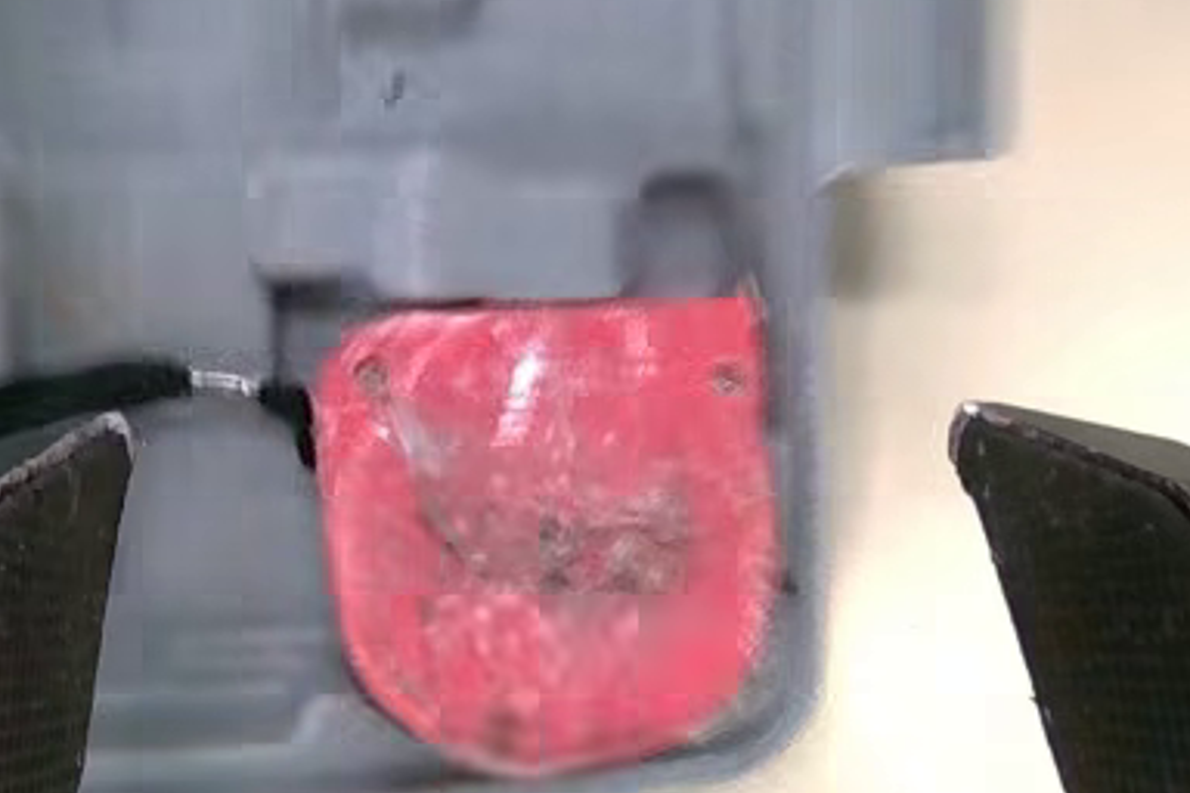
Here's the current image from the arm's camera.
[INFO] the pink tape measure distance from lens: 6in
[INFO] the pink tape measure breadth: 2in
